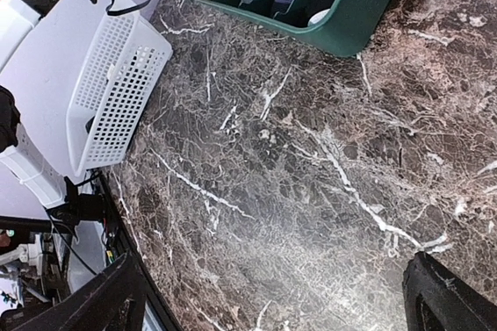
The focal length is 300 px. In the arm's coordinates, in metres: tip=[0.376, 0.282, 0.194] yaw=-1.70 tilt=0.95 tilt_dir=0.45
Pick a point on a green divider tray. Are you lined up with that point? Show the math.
Green divider tray: pixel (342, 34)
Spot straight below the gripper: (402, 246)
Error right in the image ≈ -0.016 m
Error up in the image ≈ 0.178 m
Image right, in the arm's axes = (cos(yaw), sin(yaw)) = (cos(-1.70), sin(-1.70)) = (-0.129, -0.992)
Image up, in the arm's axes = (-sin(yaw), cos(yaw)) = (0.992, -0.129)
Move = error right * image right + error up * image up = -0.016 * (-0.129, -0.992) + 0.178 * (0.992, -0.129) = (0.179, -0.007) m
New position = tip + move = (0.376, 0.282) + (0.179, -0.007) = (0.555, 0.275) m
Length of the move = sqrt(0.179^2 + (-0.007)^2) = 0.179 m
Lined up (within 0.02 m)? 0.179 >= 0.02, so no
